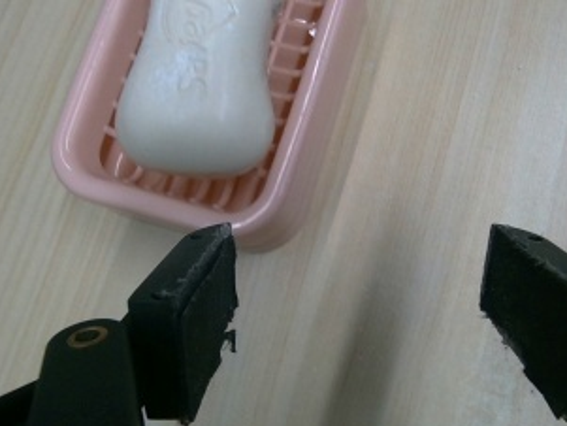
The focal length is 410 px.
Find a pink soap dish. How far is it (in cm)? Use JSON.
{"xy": [266, 200], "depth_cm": 12.8}
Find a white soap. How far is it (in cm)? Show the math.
Pixel: (194, 115)
Edges: (126, 84), (267, 88)
Apparent span = sqrt((267 - 126)^2 + (88 - 84)^2) = 141 px
Real span: about 4.2 cm
Depth = focal length * real span / apparent span = 410 * 4.2 / 141 = 12.2 cm
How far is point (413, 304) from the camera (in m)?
0.150
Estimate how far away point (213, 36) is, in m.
0.121
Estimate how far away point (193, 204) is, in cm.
13.2
